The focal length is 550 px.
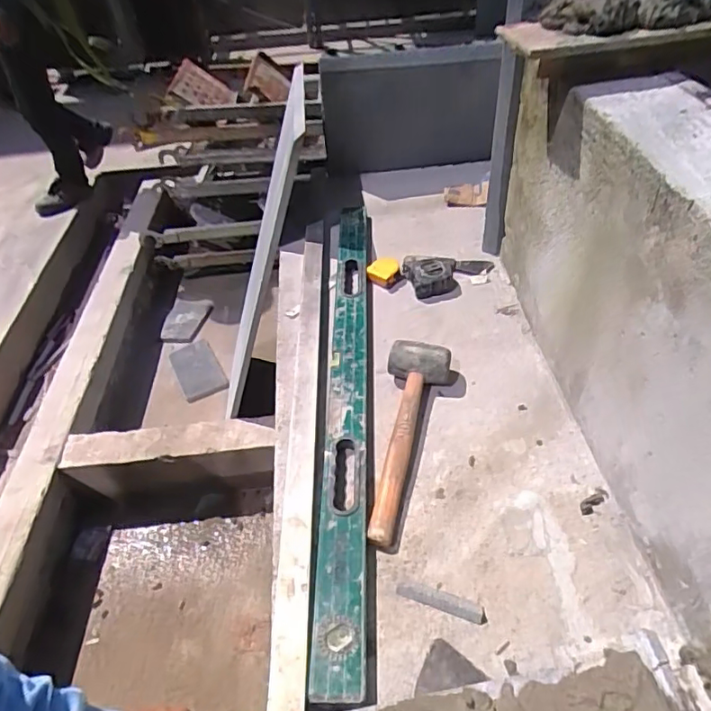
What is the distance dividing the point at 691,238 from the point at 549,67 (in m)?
0.395

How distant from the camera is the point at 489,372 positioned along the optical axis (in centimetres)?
91.9

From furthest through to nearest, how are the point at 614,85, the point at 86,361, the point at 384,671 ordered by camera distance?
the point at 86,361, the point at 614,85, the point at 384,671

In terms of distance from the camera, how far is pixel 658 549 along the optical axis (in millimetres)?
625

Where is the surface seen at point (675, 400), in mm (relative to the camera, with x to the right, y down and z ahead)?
(330, 46, 569)

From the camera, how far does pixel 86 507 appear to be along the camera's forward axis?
63.19 inches

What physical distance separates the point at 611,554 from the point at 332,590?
34.2 centimetres

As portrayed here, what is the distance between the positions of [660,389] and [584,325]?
18.8 centimetres

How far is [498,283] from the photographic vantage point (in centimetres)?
109.0

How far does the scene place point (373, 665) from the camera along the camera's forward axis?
1.990 ft

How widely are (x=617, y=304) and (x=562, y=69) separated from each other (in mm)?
356

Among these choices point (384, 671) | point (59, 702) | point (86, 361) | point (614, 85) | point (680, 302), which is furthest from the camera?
point (86, 361)

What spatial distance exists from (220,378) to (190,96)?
1.427 metres

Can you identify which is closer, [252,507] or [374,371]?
[374,371]

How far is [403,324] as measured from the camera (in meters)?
1.025

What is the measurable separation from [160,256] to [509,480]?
7.479 ft

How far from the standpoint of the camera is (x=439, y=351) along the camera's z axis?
88.1 centimetres

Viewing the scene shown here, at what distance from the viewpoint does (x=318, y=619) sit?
2.044ft

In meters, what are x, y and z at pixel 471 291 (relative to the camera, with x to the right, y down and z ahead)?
(0.228, -0.127, 1.087)

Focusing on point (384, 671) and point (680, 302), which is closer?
point (680, 302)

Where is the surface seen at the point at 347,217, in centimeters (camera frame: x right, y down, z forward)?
(-1.7, -31.6, 126.2)

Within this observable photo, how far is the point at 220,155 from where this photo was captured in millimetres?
2561

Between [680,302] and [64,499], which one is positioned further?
[64,499]
